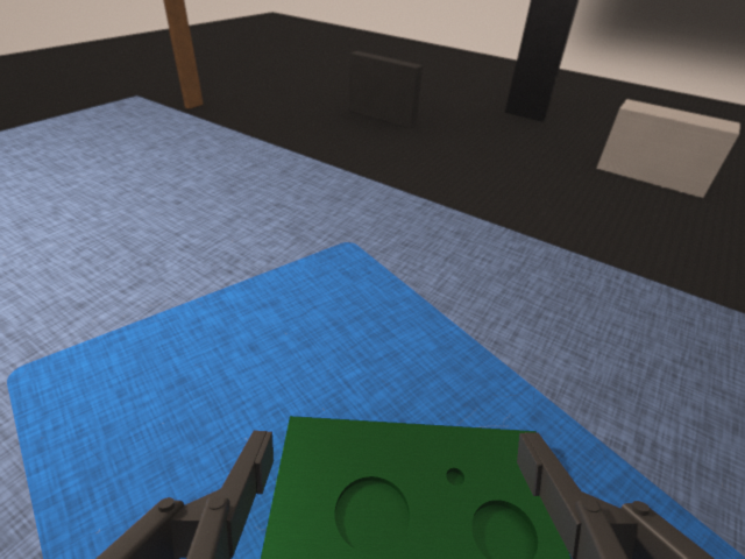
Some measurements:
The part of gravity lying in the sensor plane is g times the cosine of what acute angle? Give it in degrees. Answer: 39
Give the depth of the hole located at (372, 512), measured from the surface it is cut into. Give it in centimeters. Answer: 0.5
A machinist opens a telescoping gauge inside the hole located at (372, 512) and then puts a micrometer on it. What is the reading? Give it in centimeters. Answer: 4.3
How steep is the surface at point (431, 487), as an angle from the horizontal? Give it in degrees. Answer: 0
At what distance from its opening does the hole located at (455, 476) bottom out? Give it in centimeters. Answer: 0.5
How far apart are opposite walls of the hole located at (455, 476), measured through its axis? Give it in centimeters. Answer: 1.1
